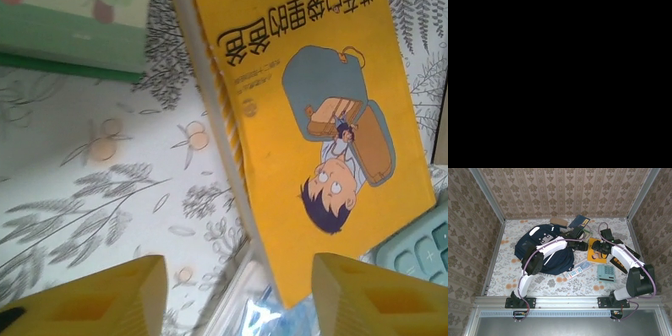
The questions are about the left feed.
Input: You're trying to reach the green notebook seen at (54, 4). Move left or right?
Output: left
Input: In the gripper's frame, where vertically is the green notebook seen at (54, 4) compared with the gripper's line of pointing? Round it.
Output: up 7 centimetres
